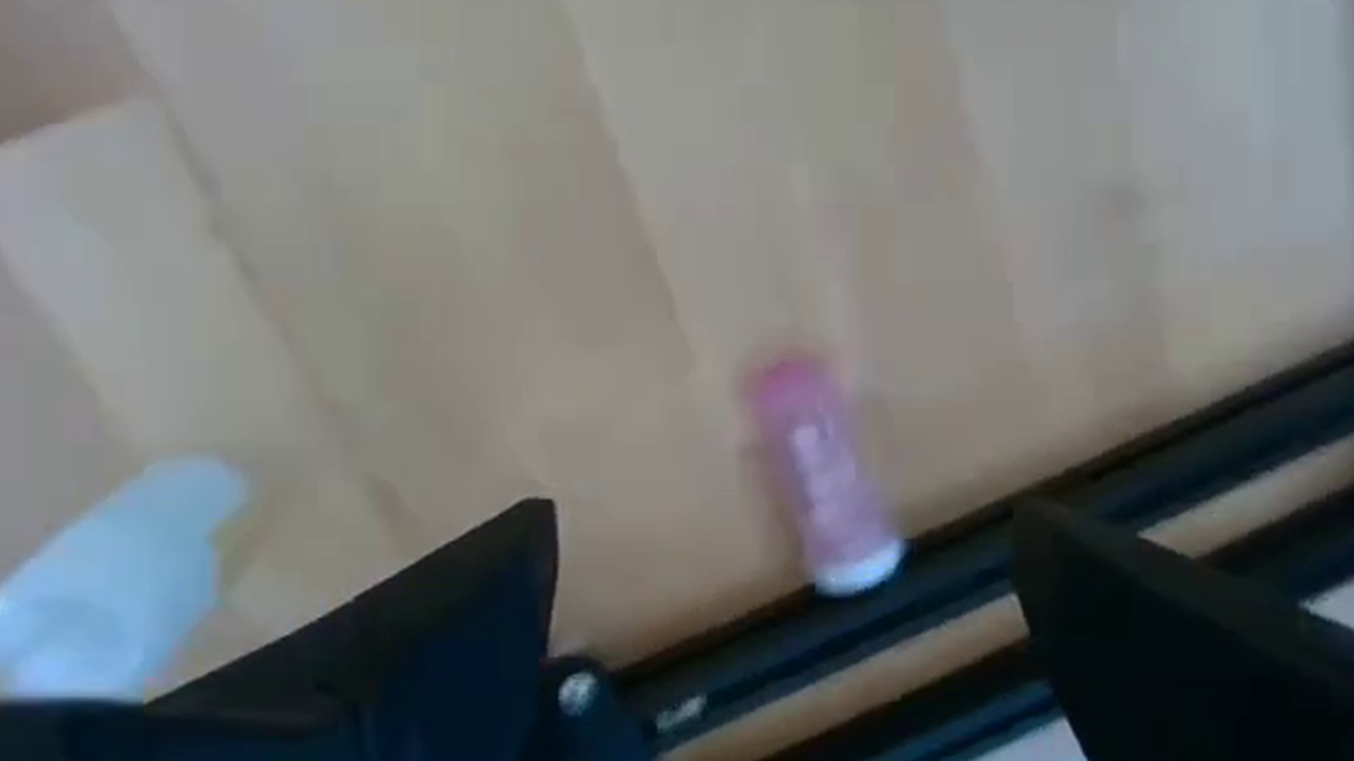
In the camera image, which way does the gripper travel when it goes straight from the white bottle at (x=90, y=618) over to the small pink bottle at (x=853, y=547): right or left?
Right
To check whether a tray fits between them, you run a ruler from the white bottle at (x=90, y=618) toward the small pink bottle at (x=853, y=547). Which way in the picture does it point, left or right?
Right
If the white bottle at (x=90, y=618) and the small pink bottle at (x=853, y=547) were towed in a line straight toward the camera, would the white bottle at (x=90, y=618) be in front?
Yes
